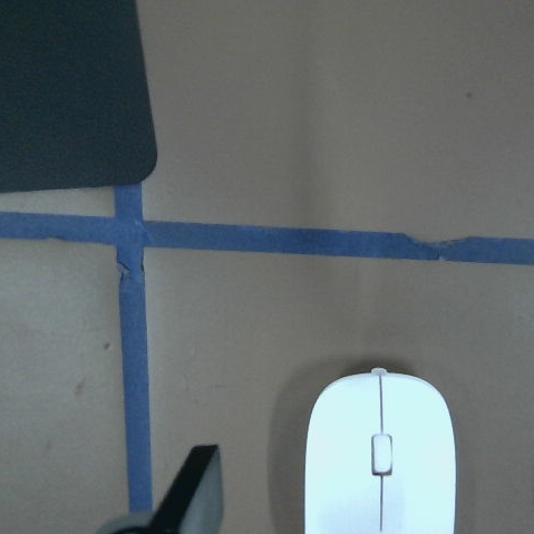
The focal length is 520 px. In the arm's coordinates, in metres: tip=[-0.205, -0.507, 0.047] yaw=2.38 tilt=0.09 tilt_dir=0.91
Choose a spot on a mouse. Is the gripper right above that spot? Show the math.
Mouse: at (380, 452)
Going straight down, the gripper lands at: (369, 410)
Gap right in the image ≈ 0.003 m
Gap up in the image ≈ -0.014 m
Image right, in the arm's axes = (cos(yaw), sin(yaw)) = (cos(2.38), sin(2.38)) = (-0.724, 0.690)
Image up, in the arm's axes = (-sin(yaw), cos(yaw)) = (-0.690, -0.724)
Move = gap right × image right + gap up × image up = 0.003 × (-0.724, 0.690) + (-0.014) × (-0.690, -0.724) = (0.007, 0.012) m
New position = tip + move = (-0.205, -0.507) + (0.007, 0.012) = (-0.198, -0.495) m
Distance to move = √(0.007² + 0.012²) = 0.014 m
Lined up (within 0.02 m)? 0.014 < 0.02, so yes
